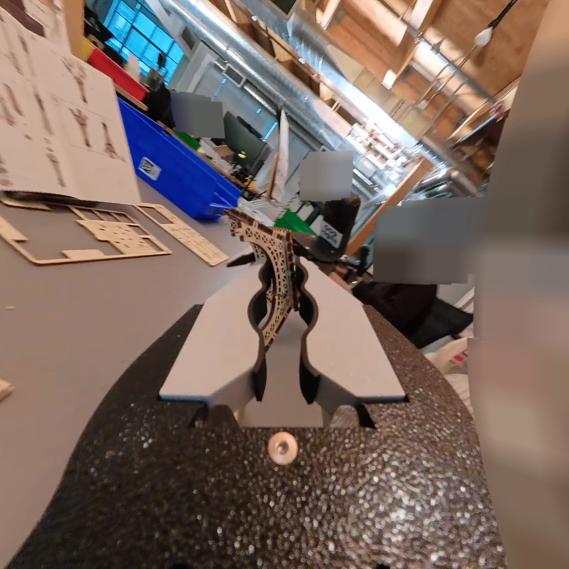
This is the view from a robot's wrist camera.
Q: Depth estimate for point (x=26, y=108), please.
[a] 3.2 centimetres [b] 11.8 centimetres [c] 22.7 centimetres [d] 6.1 centimetres
A: [c]
Q: Work out how far point (x=238, y=332) is from the camera's viewpoint.
[a] 8.3 centimetres [b] 4.7 centimetres [c] 14.8 centimetres
A: [a]
Q: What distance separates point (x=300, y=323) from point (x=399, y=315)?
[a] 81.3 centimetres [b] 52.8 centimetres
A: [a]
Q: How far is point (x=247, y=176) located from point (x=238, y=332)?
[a] 327.1 centimetres [b] 514.2 centimetres [c] 808.5 centimetres
A: [b]
Q: Need depth of point (x=300, y=323) from the camera.
[a] 31.9 centimetres [b] 46.4 centimetres
A: [b]
